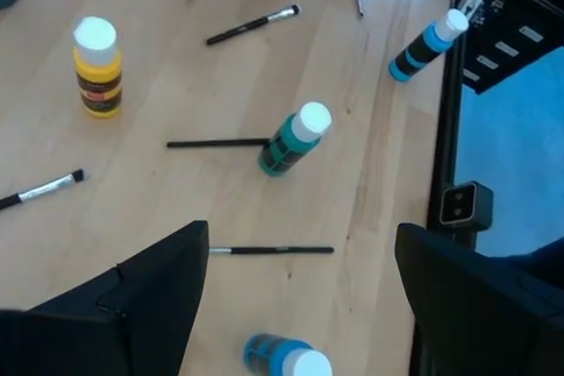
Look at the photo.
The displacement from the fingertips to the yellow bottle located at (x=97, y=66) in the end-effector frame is 132 millimeters left, 35 millimeters up and 182 millimeters forward.
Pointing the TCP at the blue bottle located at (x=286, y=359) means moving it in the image down.
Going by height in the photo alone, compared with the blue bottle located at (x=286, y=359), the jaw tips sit higher.
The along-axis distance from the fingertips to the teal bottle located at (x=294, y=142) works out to 204 millimeters.
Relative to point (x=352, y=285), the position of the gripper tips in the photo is higher.
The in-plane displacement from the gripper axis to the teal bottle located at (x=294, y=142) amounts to 13 millimeters right and 27 millimeters down.
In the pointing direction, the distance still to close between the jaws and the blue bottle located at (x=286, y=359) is 94 millimeters.
